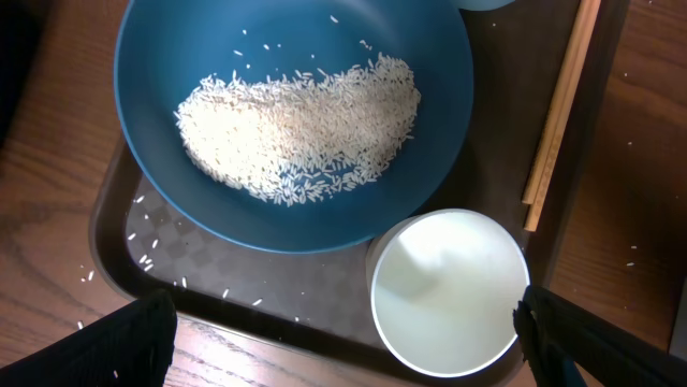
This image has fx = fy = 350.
distance gripper fingertips→the shallow black rectangular tray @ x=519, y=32? -> Approximately 262 mm.
How far is the white cup @ x=447, y=267 from the end of the gripper fingers? -> Approximately 162 mm.
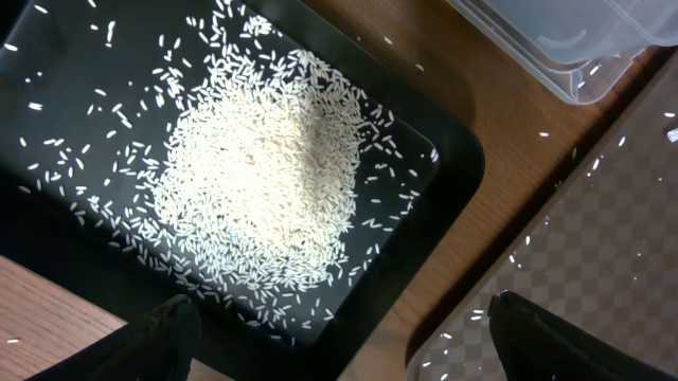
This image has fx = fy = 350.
distance gripper fingertips→the black tray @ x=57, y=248? -> Approximately 188 mm.
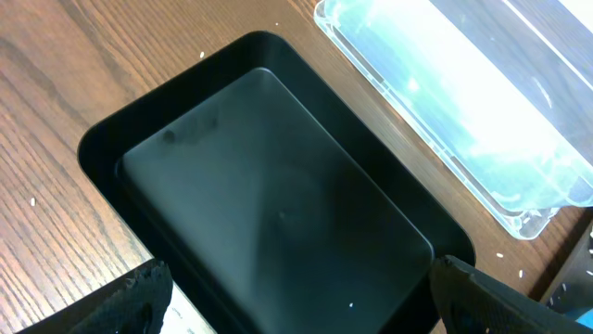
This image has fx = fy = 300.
distance gripper fingertips→the black tray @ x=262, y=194? -> Approximately 165 mm.
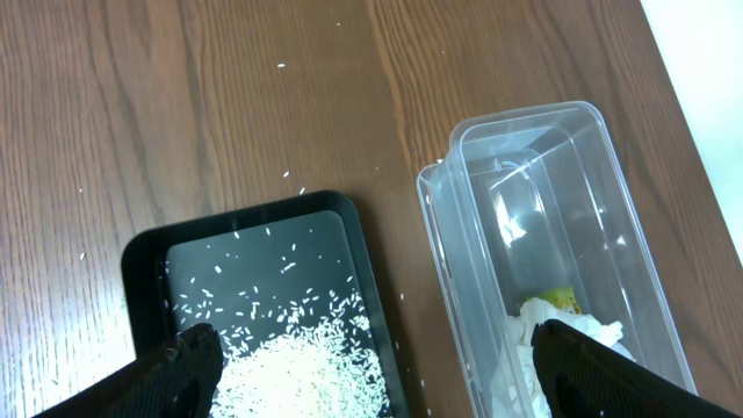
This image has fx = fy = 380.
distance gripper fingertips→the black tray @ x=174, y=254? -> Approximately 287 mm.
